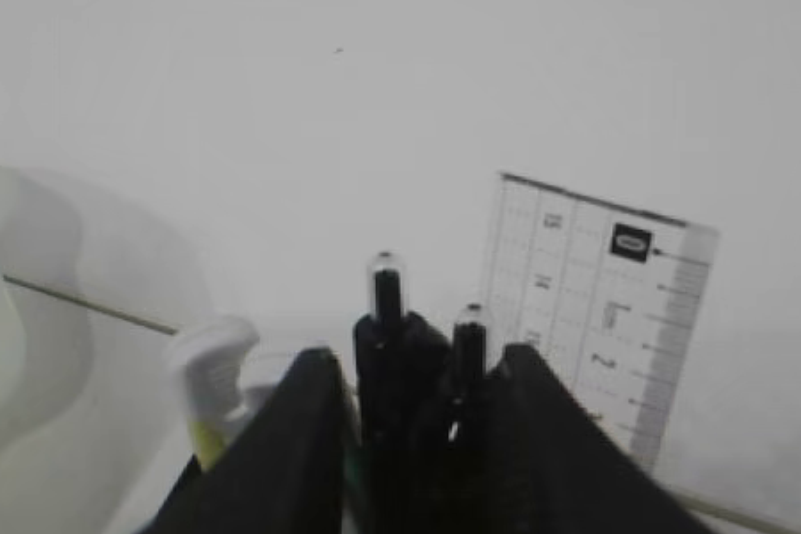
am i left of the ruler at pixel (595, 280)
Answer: Yes.
